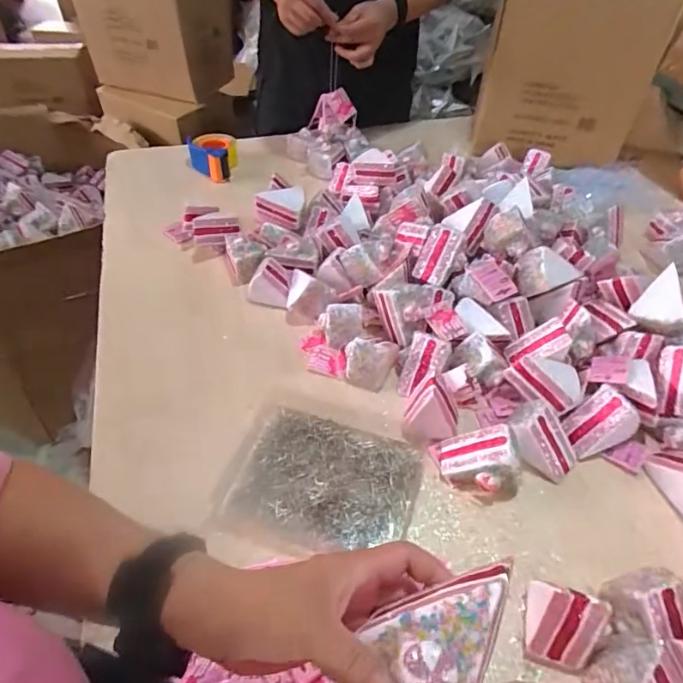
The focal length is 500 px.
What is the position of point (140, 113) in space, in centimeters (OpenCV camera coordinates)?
(-68.5, -77.6, 166.3)

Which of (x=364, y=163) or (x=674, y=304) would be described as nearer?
(x=674, y=304)

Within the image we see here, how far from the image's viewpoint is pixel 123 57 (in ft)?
5.32

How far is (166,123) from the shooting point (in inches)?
62.40

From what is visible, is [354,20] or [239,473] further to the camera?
[354,20]

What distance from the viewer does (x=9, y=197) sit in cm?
143.3

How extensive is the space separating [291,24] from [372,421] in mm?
861

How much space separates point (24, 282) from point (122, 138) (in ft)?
2.38

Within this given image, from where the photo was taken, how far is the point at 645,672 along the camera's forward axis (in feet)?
1.40

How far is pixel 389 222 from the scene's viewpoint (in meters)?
0.87

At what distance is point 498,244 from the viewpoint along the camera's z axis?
0.78 meters

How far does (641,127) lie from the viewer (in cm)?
187.7

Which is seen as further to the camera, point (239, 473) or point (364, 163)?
point (364, 163)

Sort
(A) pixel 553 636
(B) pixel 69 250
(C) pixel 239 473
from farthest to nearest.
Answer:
(B) pixel 69 250
(C) pixel 239 473
(A) pixel 553 636

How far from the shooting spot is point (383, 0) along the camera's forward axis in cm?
102.4

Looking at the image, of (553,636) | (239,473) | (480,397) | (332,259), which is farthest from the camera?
(332,259)

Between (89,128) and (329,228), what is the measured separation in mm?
1282

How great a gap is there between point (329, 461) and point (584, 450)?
32.2cm

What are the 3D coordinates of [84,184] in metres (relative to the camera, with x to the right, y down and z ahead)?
(-0.918, -0.560, 1.755)

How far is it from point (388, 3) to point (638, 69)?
641 mm

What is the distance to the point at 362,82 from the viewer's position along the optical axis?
1.26 metres

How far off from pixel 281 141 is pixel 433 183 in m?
0.48

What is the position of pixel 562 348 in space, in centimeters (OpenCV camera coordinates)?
(29.8, 0.9, 67.1)
